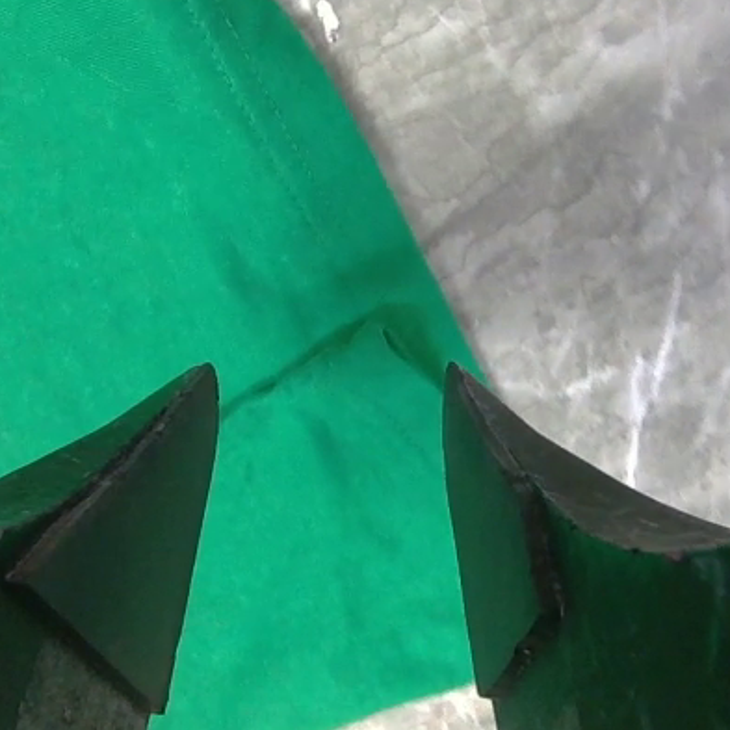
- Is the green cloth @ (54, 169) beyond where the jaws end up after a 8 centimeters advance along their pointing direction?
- No
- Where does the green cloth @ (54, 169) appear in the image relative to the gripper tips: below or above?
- Above
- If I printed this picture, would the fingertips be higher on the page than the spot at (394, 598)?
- Yes
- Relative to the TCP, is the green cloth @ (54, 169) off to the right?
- No
